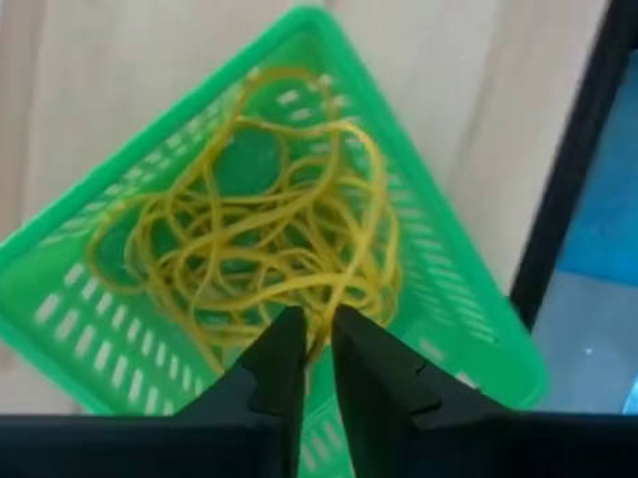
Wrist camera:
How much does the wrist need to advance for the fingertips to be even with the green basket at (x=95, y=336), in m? About 0.022 m
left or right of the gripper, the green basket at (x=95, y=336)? Left
